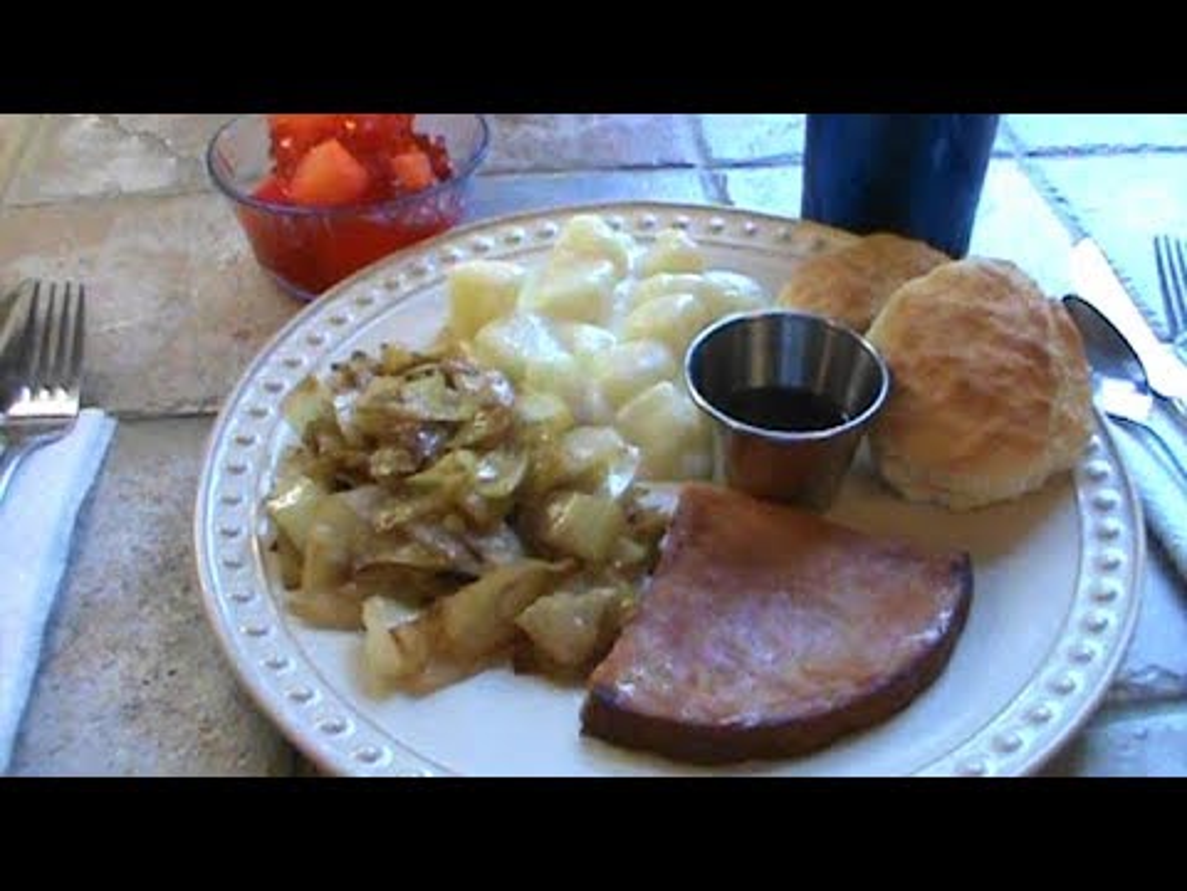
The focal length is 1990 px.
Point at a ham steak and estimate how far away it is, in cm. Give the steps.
Pixel: (775, 632)
Endpoints: (592, 686), (968, 577)
Size in pixels = √((968 - 592)² + (686 - 577)²) = 391 px
Physical size ≈ 11.3 cm
Depth = focal length · physical size / size in pixels = 1990 · 11.3 / 391 = 57.5 cm
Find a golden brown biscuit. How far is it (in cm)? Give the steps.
Pixel: (978, 387)
Endpoints: (973, 506), (982, 261)
Size in pixels = √((982 - 973)² + (506 - 261)²) = 245 px
Physical size ≈ 7.8 cm
Depth = focal length · physical size / size in pixels = 1990 · 7.8 / 245 = 63.4 cm
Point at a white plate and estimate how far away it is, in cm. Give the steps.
Pixel: (537, 723)
Endpoints: (196, 508), (1131, 619)
Size in pixels = √((1131 - 196)² + (619 - 508)²) = 942 px
Physical size ≈ 27.9 cm
Depth = focal length · physical size / size in pixels = 1990 · 27.9 / 942 = 58.9 cm
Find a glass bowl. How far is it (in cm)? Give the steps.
Pixel: (347, 226)
Endpoints: (238, 216), (468, 191)
Size in pixels = √((468 - 238)² + (216 - 191)²) = 231 px
Physical size ≈ 8.7 cm
Depth = focal length · physical size / size in pixels = 1990 · 8.7 / 231 = 74.9 cm
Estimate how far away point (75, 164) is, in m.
0.864
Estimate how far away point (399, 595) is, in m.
0.599
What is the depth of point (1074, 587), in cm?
60.1
